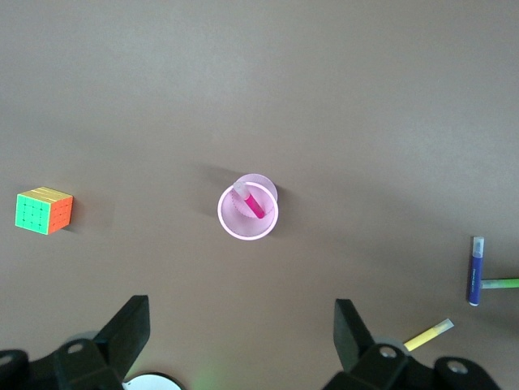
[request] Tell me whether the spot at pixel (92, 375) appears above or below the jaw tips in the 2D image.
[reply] below
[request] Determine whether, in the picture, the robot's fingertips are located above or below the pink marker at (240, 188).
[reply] below
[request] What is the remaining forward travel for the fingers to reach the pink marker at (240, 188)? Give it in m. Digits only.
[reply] 0.287
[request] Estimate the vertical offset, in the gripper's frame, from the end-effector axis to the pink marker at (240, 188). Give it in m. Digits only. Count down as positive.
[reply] -0.051
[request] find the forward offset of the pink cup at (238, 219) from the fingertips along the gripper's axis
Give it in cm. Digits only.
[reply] 36.3
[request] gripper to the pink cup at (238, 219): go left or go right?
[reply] left
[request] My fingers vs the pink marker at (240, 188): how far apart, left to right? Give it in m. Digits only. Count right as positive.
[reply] -0.020
